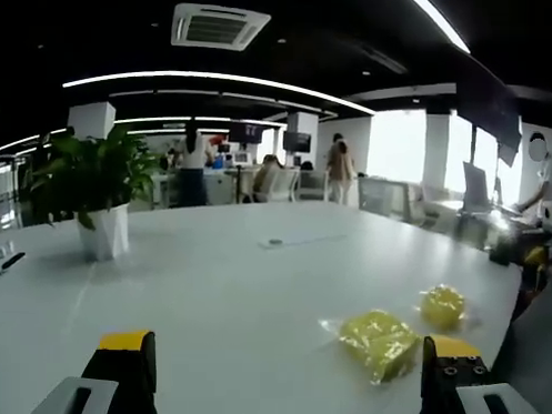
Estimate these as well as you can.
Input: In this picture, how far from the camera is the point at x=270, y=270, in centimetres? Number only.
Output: 46.7
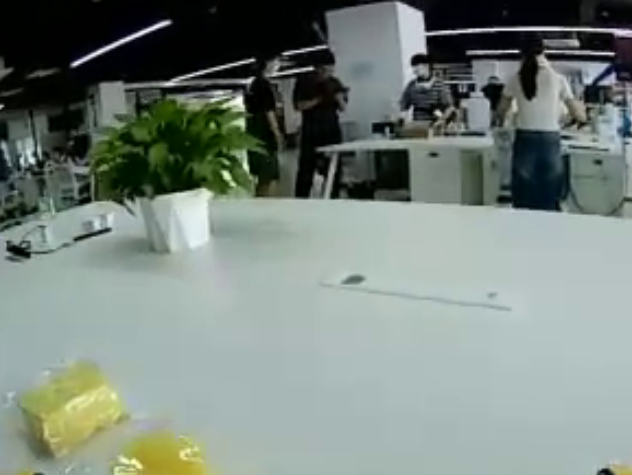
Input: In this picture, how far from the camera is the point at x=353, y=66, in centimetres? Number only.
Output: 550.4
